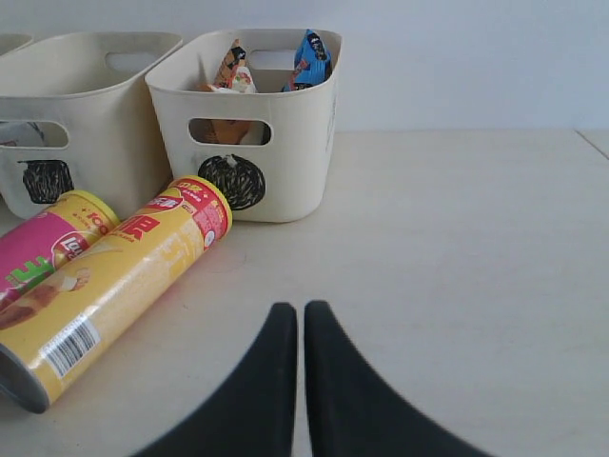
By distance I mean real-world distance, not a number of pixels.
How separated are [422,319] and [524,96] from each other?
0.420 metres

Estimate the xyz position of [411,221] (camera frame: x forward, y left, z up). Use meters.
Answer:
(0.491, -0.113, -0.012)

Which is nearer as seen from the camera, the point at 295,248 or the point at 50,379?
the point at 50,379

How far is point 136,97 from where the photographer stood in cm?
44.4

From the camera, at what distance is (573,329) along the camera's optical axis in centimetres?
36.2

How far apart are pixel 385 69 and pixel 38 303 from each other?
504 mm

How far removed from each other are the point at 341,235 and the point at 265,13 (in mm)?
320

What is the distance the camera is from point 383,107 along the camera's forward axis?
0.667 m

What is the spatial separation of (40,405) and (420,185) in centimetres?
42.5

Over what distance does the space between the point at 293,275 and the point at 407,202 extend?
0.572ft

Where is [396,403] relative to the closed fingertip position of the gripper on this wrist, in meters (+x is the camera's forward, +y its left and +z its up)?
(-0.046, -0.015, 0.002)

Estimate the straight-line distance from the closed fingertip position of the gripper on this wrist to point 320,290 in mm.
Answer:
288

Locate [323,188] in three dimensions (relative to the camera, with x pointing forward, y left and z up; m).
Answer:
(0.513, -0.022, 0.024)

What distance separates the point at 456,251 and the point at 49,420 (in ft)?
1.157

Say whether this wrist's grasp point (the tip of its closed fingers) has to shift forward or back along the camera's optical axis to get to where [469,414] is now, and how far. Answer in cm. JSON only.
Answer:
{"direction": "forward", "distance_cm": 18.4}

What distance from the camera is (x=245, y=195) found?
1.529 feet

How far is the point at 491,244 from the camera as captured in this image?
455 millimetres

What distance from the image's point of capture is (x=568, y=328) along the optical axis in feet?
1.189

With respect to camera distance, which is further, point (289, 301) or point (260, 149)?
point (260, 149)

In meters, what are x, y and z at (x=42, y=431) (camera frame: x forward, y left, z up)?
(0.302, 0.166, -0.141)

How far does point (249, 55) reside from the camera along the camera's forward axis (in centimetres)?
63.1

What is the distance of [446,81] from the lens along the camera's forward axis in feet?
2.105

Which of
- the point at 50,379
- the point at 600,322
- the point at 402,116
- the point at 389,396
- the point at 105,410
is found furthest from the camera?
the point at 402,116

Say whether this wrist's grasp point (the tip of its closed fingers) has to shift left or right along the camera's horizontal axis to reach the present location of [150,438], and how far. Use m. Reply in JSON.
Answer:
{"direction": "left", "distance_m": 0.095}

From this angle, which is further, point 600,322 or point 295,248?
point 295,248

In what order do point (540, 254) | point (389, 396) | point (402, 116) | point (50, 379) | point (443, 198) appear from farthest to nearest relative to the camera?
point (402, 116)
point (443, 198)
point (540, 254)
point (50, 379)
point (389, 396)

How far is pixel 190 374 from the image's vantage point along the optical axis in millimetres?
336
